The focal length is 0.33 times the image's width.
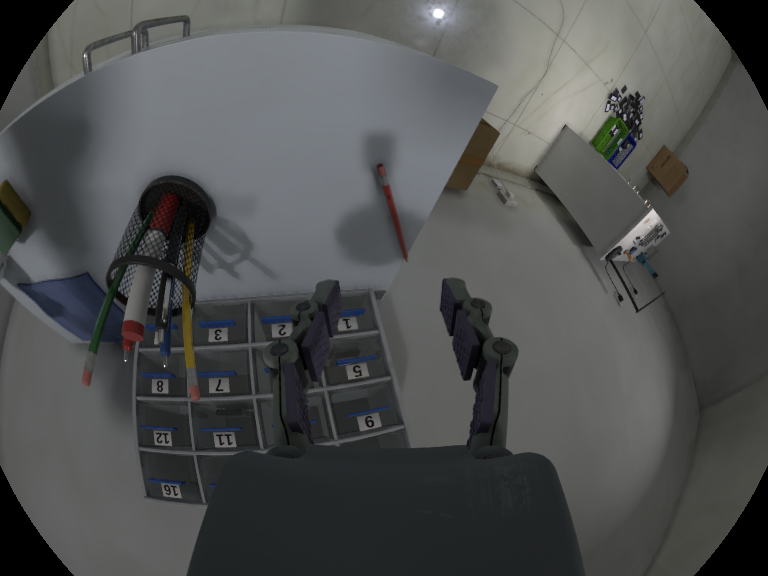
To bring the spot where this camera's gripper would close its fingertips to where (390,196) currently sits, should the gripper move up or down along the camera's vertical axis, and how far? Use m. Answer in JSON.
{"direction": "up", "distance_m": 0.105}

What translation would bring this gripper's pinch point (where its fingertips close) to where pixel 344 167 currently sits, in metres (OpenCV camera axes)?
(-0.040, -0.121, 0.073)

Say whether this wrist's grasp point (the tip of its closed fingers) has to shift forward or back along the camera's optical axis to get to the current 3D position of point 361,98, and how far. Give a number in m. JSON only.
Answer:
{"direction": "forward", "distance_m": 0.018}

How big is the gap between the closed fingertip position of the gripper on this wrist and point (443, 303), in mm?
32

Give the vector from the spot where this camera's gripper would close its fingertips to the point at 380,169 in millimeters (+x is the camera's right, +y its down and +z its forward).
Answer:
(-7, -120, 77)

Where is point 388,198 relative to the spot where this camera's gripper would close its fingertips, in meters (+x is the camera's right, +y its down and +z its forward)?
(0.001, -0.104, 0.111)

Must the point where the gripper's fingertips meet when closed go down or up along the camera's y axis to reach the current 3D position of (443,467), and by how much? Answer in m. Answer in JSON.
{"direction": "down", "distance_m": 0.025}

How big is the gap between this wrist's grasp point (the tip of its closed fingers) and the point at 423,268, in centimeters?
59.9

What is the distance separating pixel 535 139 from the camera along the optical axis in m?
1.16

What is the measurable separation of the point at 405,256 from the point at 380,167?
0.15m

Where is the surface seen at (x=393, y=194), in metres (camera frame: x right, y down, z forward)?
(0.010, -0.099, 0.257)

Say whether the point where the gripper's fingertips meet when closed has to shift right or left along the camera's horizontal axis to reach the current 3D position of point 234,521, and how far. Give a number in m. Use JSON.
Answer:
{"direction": "left", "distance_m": 0.032}

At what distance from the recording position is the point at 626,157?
1.22 meters

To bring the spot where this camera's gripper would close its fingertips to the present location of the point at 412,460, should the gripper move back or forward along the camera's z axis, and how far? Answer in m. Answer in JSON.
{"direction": "back", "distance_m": 0.093}

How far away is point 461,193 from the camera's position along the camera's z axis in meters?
1.03

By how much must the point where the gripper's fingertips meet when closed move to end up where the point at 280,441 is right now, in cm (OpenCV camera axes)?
(-3.6, 3.6, -7.5)

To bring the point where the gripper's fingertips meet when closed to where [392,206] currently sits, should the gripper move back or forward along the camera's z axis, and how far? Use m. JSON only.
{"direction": "forward", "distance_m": 0.123}

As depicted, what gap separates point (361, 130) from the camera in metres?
0.18
